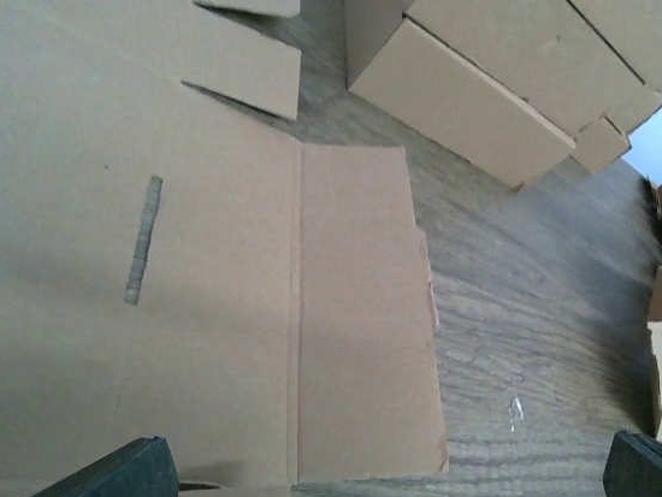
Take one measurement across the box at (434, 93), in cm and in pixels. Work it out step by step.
Real size ≈ 19.5 cm
Opposite edges: (345, 22), (538, 176)
Apparent size = √((538 − 345)² + (176 − 22)²) = 247 px
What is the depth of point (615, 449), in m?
0.092
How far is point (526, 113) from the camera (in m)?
0.343
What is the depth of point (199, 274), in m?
0.186
